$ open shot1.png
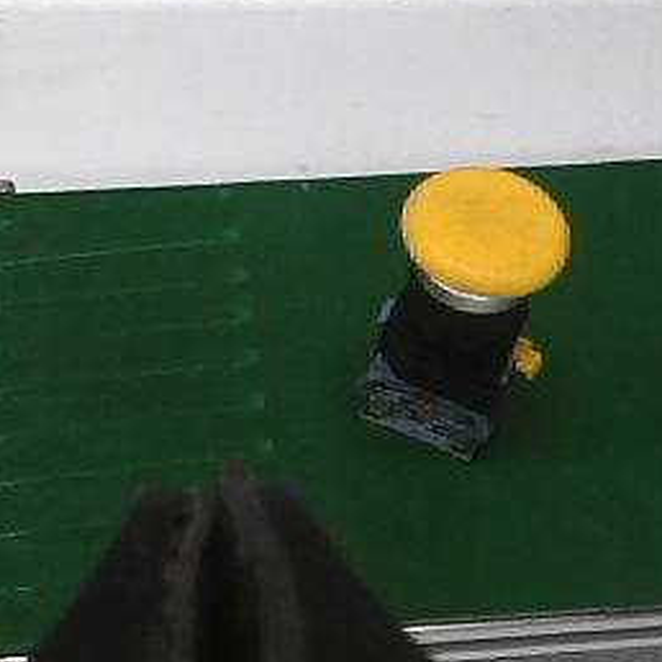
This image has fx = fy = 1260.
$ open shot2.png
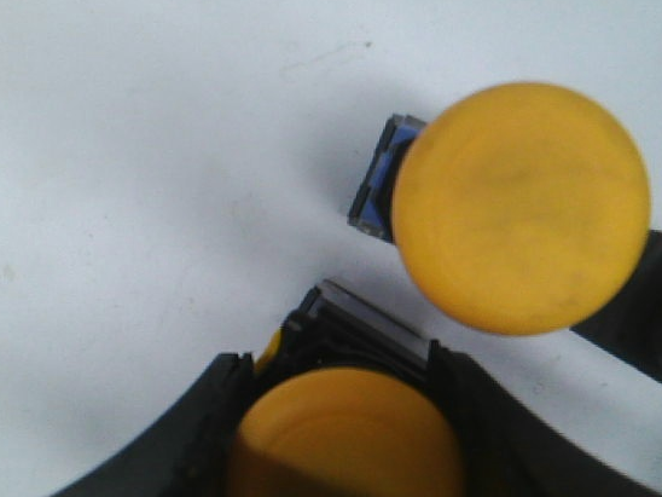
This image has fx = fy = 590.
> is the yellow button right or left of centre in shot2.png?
right
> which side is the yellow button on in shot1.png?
right
